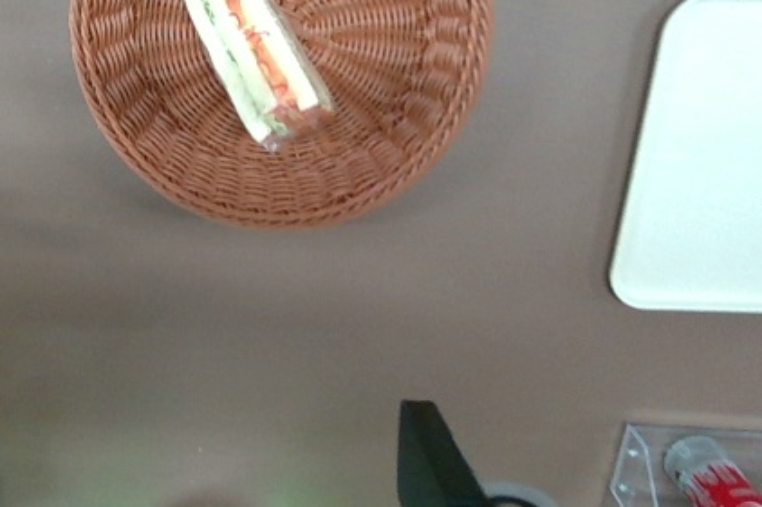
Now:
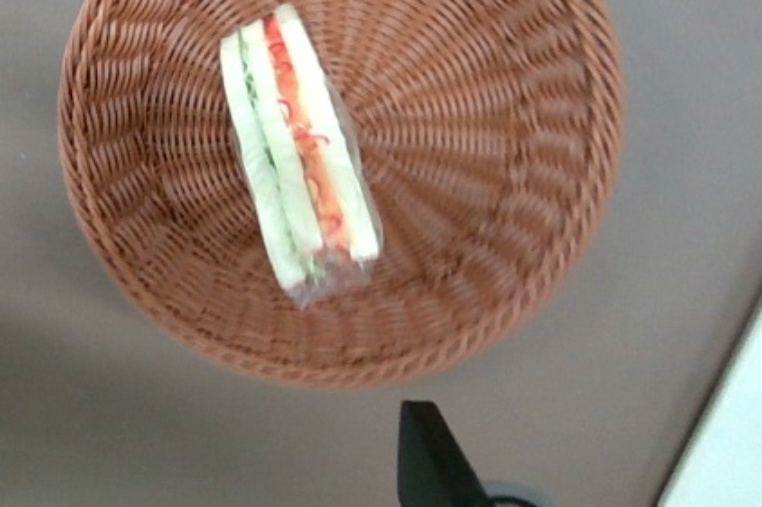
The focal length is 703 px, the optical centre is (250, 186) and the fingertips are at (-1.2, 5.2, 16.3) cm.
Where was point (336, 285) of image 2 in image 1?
[295, 133]
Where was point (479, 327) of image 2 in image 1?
[423, 151]
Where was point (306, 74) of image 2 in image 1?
out of view
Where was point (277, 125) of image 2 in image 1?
[231, 32]
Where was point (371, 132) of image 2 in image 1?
[309, 25]
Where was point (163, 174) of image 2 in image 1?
[164, 95]
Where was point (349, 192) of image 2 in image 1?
[290, 65]
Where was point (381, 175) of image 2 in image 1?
[326, 57]
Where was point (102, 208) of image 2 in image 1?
[123, 128]
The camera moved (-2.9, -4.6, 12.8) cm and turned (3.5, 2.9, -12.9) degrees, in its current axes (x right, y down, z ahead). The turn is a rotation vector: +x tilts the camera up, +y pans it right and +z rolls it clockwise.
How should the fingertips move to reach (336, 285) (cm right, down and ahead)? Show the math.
Match in image 1: (295, 133)
Lens distortion: small
Corrected for the turn = (295, 133) rotated by (-3.5, -2.9, 12.9) degrees = (265, 183)
Parallax in y = 183 - 285 = -102 px
Pixels from centre = 183 - 186 = -3 px
Depth = (focal length * move down - pixels from centre * move ahead) / parallax = (703 * (-4.6) - (-3) * 12.8) / (-102) = (-3233.8 - (-38.4)) / (-102) = -3195.4 / (-102) = 31.3 cm
Right of the camera = (x - centre x) * depth / focal length = (336 - 250) * 31.3 / 703 = 3.8 cm
Down from the camera = (y - centre y) * depth / focal length = (285 - 186) * 31.3 / 703 = 4.4 cm
Offset = (right, down, depth) - fingertips = (3.8, 4.4, 31.3) - (-1.2, 5.2, 16.3) = (5.0, -0.8, 15.0) cm
If I closed now, would that point be between the fingertips? no
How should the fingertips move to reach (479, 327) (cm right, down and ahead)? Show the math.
Match in image 1: (423, 151)
Lens distortion: small
Corrected for the turn = (423, 151) rotated by (-3.5, -2.9, 12.9) degrees = (385, 229)
Parallax in y = 229 - 327 = -98 px
Pixels from centre = 229 - 186 = 43 px
Depth = (focal length * move down - pixels from centre * move ahead) / parallax = (703 * (-4.6) - 43 * 12.8) / (-98) = (-3233.8 - 550.4) / (-98) = -3784.2 / (-98) = 38.6 cm
Right of the camera = (x - centre x) * depth / focal length = (479 - 250) * 38.6 / 703 = 12.6 cm
Down from the camera = (y - centre y) * depth / focal length = (327 - 186) * 38.6 / 703 = 7.7 cm
Offset = (right, down, depth) - fingertips = (12.6, 7.7, 38.6) - (-1.2, 5.2, 16.3) = (13.8, 2.5, 22.3) cm
If I closed now, would that point be between the fingertips? no
